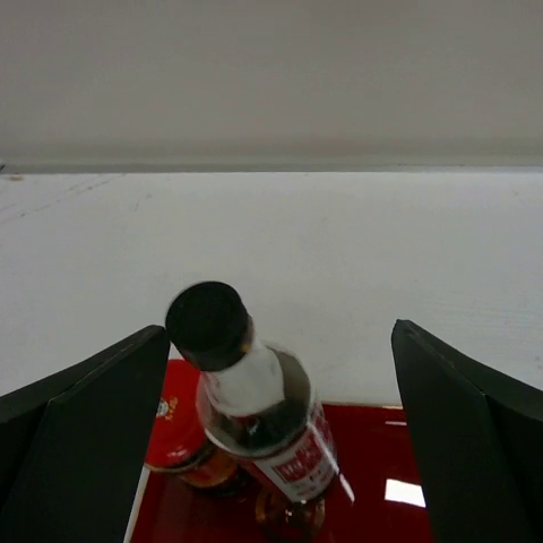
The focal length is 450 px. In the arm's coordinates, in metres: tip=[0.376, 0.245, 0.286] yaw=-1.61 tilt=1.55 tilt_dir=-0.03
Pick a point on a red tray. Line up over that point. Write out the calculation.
Red tray: at (373, 503)
Going straight down, the gripper lands at: (348, 504)
Offset right in the image ≈ 0.020 m
Offset up in the image ≈ 0.000 m
Image right, in the arm's axes = (cos(yaw), sin(yaw)) = (cos(-1.61), sin(-1.61)) = (-0.039, -0.999)
Image up, in the arm's axes = (-sin(yaw), cos(yaw)) = (0.999, -0.039)
Move = offset right × image right + offset up × image up = 0.020 × (-0.039, -0.999) + 0.000 × (0.999, -0.039) = (-0.001, -0.020) m
New position = tip + move = (0.376, 0.245) + (-0.001, -0.020) = (0.375, 0.225) m
Distance to move = √((-0.001)² + (-0.020)²) = 0.02002 m
Lined up before moving (within 0.02 m)? 0.02002 ≥ 0.02, so no
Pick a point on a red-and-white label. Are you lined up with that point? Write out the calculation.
Red-and-white label: at (303, 470)
Going straight down, the gripper lands at: (348, 504)
Offset right in the image ≈ -0.017 m
Offset up in the image ≈ -0.002 m
Image right, in the arm's axes = (cos(yaw), sin(yaw)) = (cos(-1.61), sin(-1.61)) = (-0.039, -0.999)
Image up, in the arm's axes = (-sin(yaw), cos(yaw)) = (0.999, -0.039)
Move = offset right × image right + offset up × image up = -0.017 × (-0.039, -0.999) + (-0.002) × (0.999, -0.039) = (-0.001, 0.017) m
New position = tip + move = (0.376, 0.245) + (-0.001, 0.017) = (0.375, 0.262) m
Distance to move = √((-0.001)² + 0.017²) = 0.017 m
Lined up (within 0.02 m)? 0.017 < 0.02, so yes
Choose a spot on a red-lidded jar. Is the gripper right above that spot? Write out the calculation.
Red-lidded jar: at (180, 449)
Going straight down, the gripper lands at: (348, 504)
Offset right in the image ≈ -0.084 m
Offset up in the image ≈ 0.005 m
Image right, in the arm's axes = (cos(yaw), sin(yaw)) = (cos(-1.61), sin(-1.61)) = (-0.039, -0.999)
Image up, in the arm's axes = (-sin(yaw), cos(yaw)) = (0.999, -0.039)
Move = offset right × image right + offset up × image up = -0.084 × (-0.039, -0.999) + 0.005 × (0.999, -0.039) = (0.008, 0.084) m
New position = tip + move = (0.376, 0.245) + (0.008, 0.084) = (0.384, 0.329) m
Distance to move = √(0.008² + 0.084²) = 0.084 m
Lined up (within 0.02 m)? 0.084 ≥ 0.02, so no
